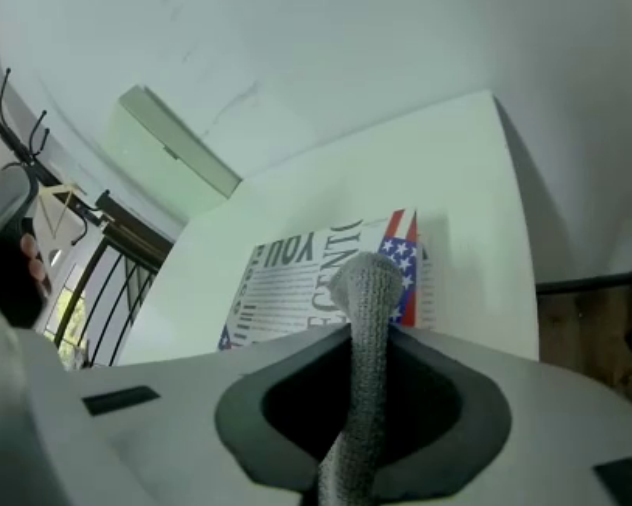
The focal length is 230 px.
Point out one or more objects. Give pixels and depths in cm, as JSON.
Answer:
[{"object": "grey knitted cloth", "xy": [364, 357], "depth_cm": 9.3}, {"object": "book", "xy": [289, 275], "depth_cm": 18.4}]

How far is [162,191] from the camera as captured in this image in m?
0.621

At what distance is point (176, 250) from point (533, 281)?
725 millimetres

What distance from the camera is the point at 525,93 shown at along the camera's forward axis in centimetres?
16.2

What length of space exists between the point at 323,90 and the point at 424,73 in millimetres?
139

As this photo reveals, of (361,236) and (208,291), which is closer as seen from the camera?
(361,236)

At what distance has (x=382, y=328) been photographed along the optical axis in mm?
96

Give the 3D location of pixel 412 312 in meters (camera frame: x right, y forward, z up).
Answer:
(0.045, 0.106, -0.030)

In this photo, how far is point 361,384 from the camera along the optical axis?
0.091m

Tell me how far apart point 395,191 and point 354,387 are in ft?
0.547

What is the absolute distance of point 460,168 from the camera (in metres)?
0.162

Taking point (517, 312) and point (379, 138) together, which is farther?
point (379, 138)

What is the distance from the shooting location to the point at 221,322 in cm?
29.7

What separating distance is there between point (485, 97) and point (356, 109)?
17.0cm

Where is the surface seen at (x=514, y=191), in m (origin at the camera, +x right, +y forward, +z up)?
(0.135, 0.121, 0.039)

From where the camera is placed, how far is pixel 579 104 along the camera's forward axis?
0.432 ft

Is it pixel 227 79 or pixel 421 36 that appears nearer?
pixel 421 36

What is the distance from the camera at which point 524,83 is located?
6.04 inches
